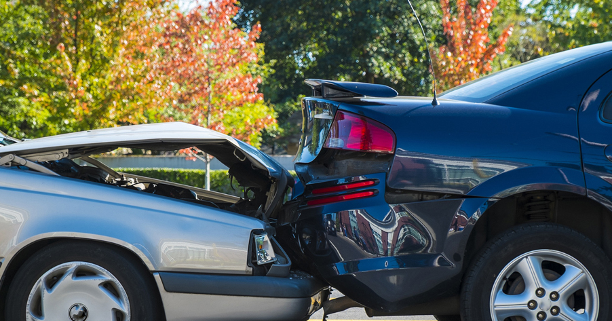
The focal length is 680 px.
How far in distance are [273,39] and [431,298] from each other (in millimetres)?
27181

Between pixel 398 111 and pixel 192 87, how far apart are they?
13.7 meters

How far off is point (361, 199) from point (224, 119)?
14.3m

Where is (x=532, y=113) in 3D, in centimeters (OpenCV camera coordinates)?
(112, -23, 336)

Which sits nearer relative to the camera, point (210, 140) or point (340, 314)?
point (210, 140)

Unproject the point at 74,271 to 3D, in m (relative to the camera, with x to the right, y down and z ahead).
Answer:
(-1.10, 0.53, 3.25)

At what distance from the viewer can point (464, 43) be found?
1959 centimetres

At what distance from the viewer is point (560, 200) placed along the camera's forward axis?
3.47 m

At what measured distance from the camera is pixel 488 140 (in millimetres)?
3280

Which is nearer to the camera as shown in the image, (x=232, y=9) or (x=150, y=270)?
(x=150, y=270)

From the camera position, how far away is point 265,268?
11.0 ft

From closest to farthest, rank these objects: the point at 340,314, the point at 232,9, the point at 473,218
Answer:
the point at 473,218 → the point at 340,314 → the point at 232,9

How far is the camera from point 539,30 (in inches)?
1869

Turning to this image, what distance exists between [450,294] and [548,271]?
1.61 ft

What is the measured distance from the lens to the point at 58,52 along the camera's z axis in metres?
14.2

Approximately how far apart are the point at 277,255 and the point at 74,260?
0.98 m

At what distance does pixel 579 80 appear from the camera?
11.3 feet

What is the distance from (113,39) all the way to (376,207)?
12419 millimetres

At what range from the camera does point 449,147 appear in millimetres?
3275

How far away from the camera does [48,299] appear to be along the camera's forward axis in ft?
10.6

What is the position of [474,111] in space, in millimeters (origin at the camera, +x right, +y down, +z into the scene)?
(837, -243, 3378)

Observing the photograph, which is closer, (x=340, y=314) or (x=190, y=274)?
(x=190, y=274)

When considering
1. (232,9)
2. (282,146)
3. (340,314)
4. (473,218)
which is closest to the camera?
(473,218)
